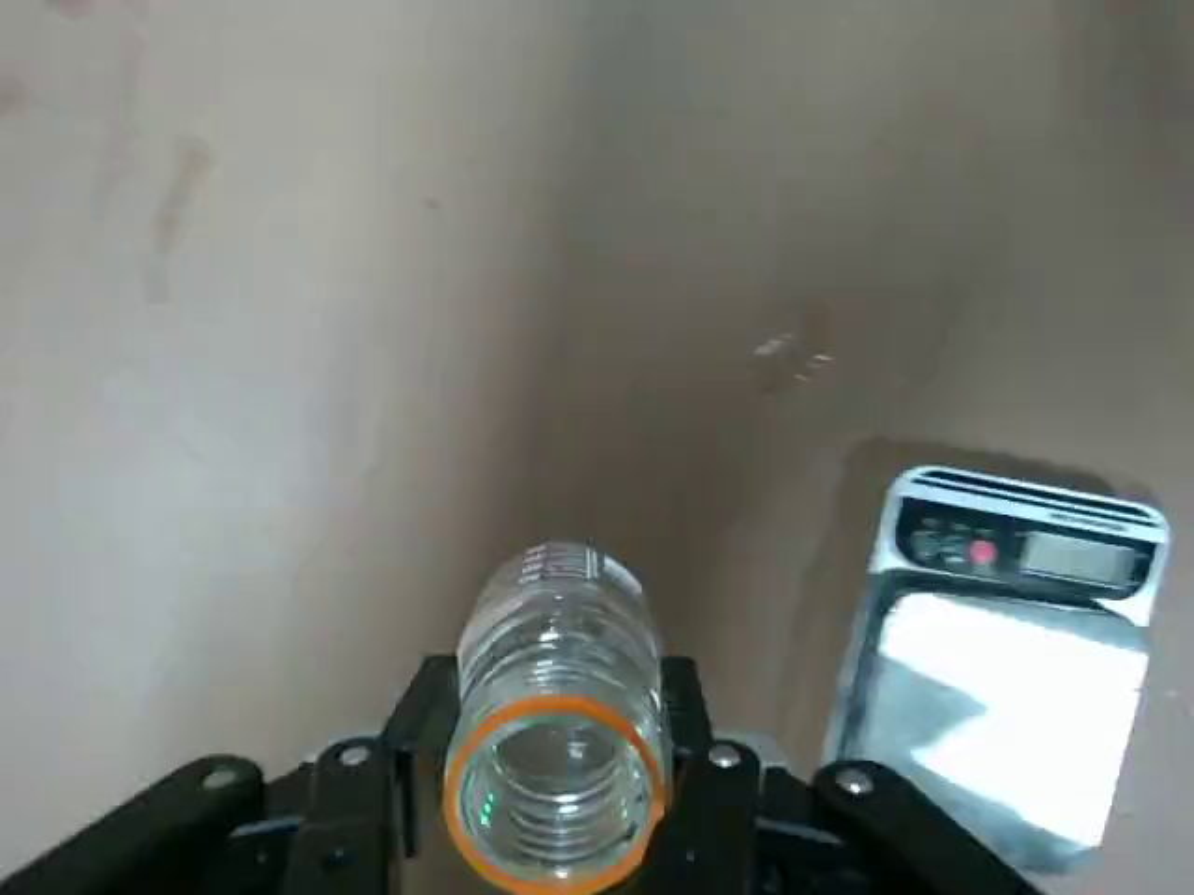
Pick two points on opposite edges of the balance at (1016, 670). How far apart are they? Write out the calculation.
Real size ≈ 14.5 cm
Opposite edges: (854, 630), (1136, 700)
Size in pixels = √((1136 - 854)² + (700 - 630)²) = 291 px
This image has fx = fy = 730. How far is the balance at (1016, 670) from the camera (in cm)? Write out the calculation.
Distance from the camera = focal length · real size / size in pixels = 730 · 14.5 / 291 = 36.4 cm
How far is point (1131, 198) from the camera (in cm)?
35.7
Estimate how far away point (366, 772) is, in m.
0.104
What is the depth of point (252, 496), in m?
0.350
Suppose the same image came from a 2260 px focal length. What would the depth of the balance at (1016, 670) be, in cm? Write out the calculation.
Distance from the camera = focal length · real size / size in pixels = 2260 · 14.5 / 291 = 112.6 cm
